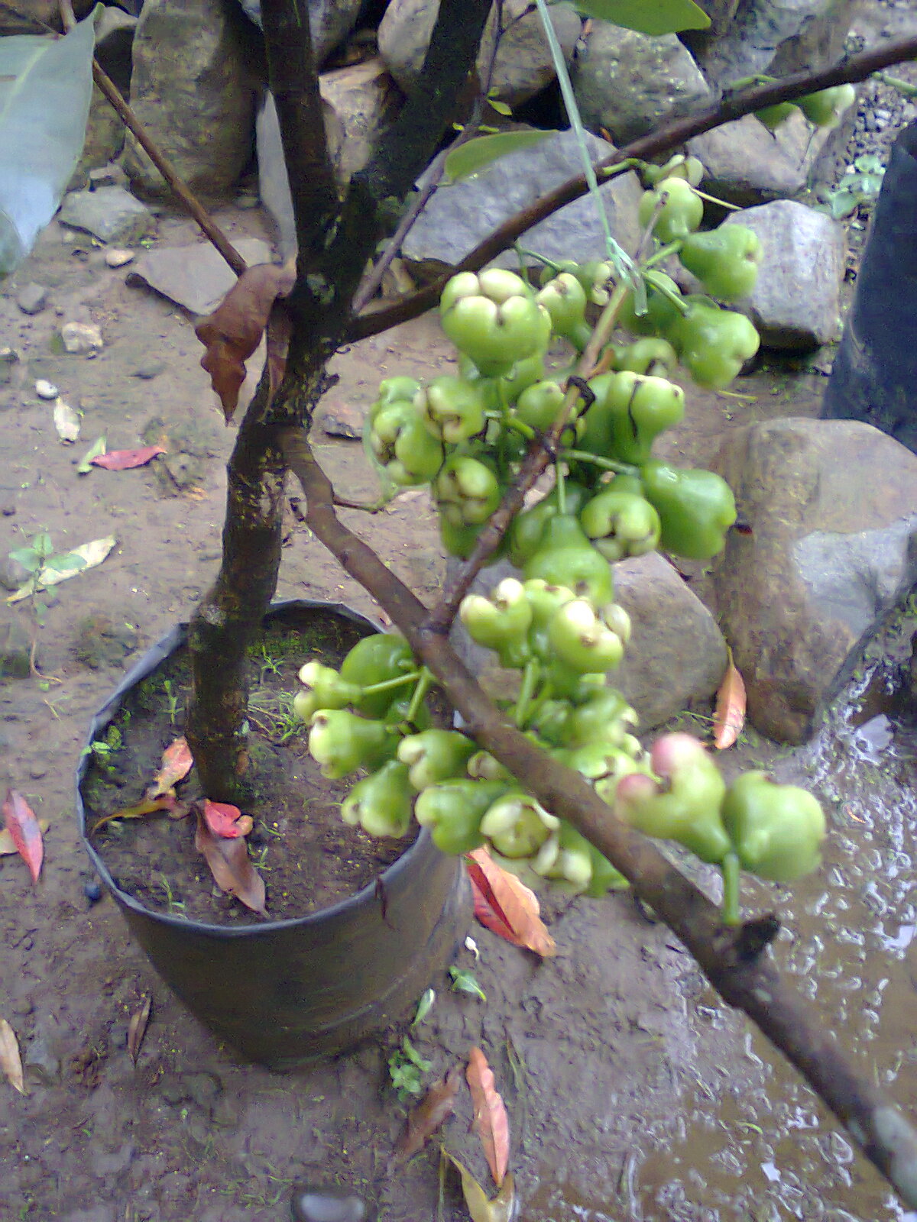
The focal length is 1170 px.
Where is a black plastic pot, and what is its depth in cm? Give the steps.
Location: (309, 952)
Endpoints: (110, 699), (378, 1029)
Size in pixels = sqrt((378 - 110)**2 + (1029 - 699)**2) = 425 px
True size ~ 36.6 cm
Distance = focal length * true size / size in pixels = 1170 * 36.6 / 425 = 100.8 cm
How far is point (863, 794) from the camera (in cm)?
140.8
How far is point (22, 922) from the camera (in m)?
1.192
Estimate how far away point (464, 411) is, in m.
0.595
